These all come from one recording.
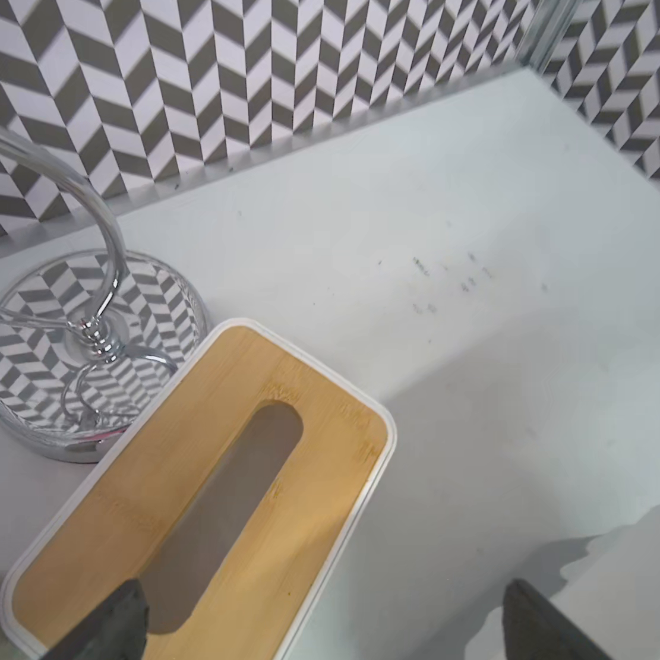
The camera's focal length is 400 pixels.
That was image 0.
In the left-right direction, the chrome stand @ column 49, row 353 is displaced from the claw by 0.167 meters left.
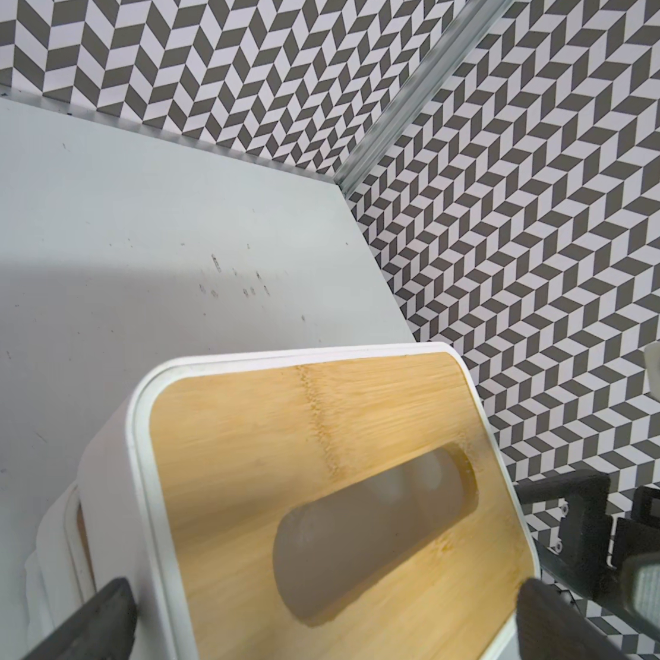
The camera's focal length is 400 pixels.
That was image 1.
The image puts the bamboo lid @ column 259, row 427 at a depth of 0.126 meters.
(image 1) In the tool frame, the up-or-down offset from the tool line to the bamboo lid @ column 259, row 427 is 0.012 meters up.
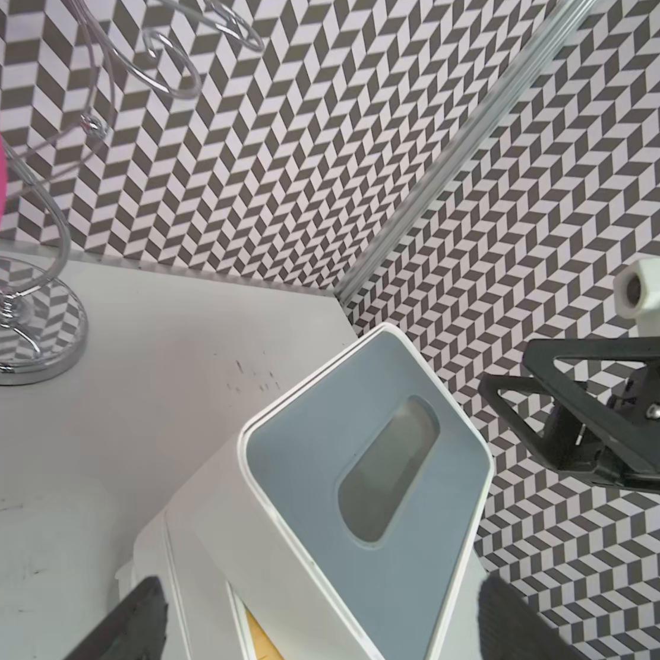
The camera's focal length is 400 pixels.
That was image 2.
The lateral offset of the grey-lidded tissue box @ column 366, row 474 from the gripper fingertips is 0.038 meters right.
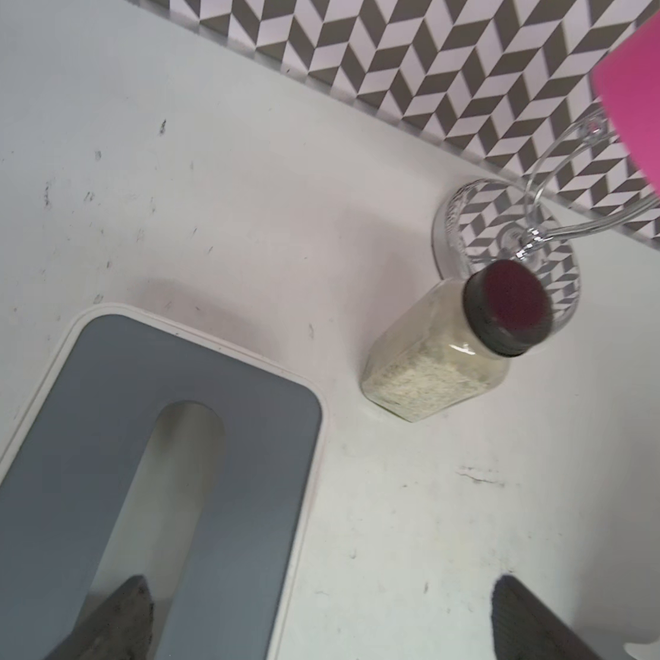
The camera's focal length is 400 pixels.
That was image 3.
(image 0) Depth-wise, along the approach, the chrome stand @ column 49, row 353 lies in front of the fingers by 0.178 meters.
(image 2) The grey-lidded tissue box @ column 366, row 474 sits 0.218 meters from the camera.
